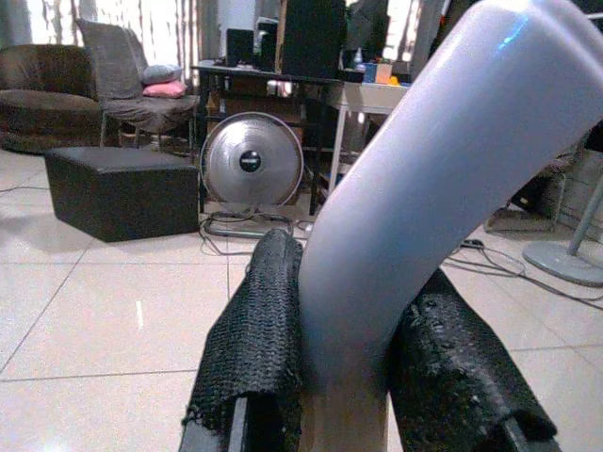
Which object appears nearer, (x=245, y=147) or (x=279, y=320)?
(x=279, y=320)

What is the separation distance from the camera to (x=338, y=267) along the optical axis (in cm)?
6.4

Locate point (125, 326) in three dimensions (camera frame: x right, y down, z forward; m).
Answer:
(-0.458, 0.266, 0.996)

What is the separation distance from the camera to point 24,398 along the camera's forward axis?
78.8 cm

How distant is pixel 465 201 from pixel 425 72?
0.90 inches

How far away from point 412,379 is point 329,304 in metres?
0.017

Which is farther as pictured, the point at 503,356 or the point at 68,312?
the point at 68,312

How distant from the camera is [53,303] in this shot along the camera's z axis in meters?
1.049

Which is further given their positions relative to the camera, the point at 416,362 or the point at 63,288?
the point at 63,288

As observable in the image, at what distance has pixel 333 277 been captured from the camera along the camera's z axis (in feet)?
0.211

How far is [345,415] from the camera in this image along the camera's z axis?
0.075m

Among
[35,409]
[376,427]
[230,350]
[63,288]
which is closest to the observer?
[230,350]

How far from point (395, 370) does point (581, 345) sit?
53.38 inches

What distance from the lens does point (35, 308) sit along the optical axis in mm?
1028

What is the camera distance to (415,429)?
0.063m

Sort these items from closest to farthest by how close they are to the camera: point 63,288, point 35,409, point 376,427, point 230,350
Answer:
1. point 230,350
2. point 376,427
3. point 35,409
4. point 63,288

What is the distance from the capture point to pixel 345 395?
0.072 m

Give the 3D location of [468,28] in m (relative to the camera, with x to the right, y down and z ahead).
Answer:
(0.027, -0.031, 0.061)

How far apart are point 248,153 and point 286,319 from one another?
144.7 centimetres

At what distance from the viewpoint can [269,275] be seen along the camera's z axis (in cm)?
6.7

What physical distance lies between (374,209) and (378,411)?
0.044 meters

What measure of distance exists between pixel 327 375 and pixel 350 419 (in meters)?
0.014

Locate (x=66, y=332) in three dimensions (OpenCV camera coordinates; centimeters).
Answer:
(-58.9, 27.3, 95.8)
